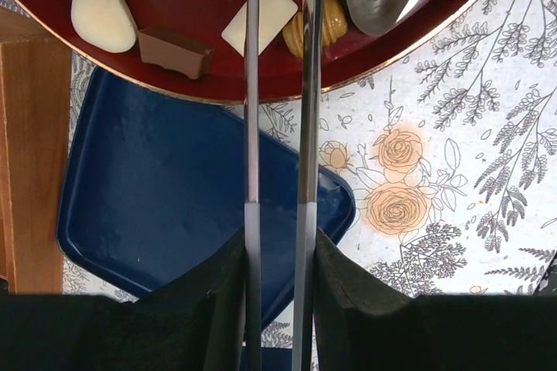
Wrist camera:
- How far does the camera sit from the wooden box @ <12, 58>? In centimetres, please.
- Around 16.7 cm.
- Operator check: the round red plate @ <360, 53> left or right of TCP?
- Right for the round red plate @ <360, 53>.
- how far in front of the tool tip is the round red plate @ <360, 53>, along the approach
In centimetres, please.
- It's 8.1 cm.
